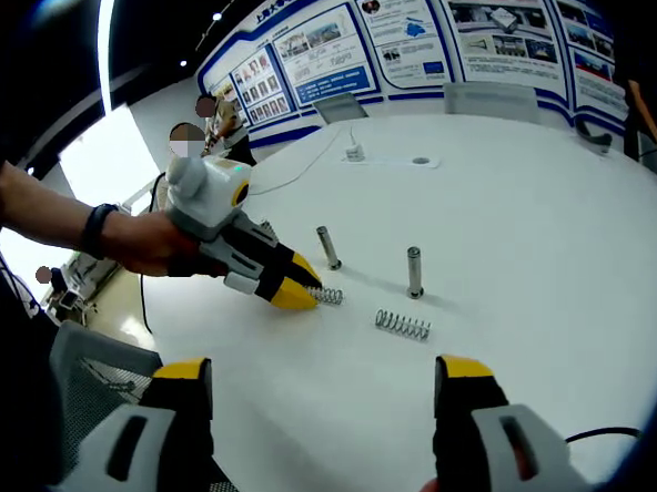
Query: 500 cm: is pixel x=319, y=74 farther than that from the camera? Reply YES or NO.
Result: NO
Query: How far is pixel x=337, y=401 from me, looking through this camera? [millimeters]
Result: roughly 162 mm
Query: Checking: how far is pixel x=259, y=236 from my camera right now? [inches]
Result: roughly 9.7 in
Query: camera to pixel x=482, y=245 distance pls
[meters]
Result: roughly 0.239 m
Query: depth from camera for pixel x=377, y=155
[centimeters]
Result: roughly 55.4 cm
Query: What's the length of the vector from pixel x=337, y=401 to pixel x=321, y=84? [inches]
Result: roughly 110.7 in
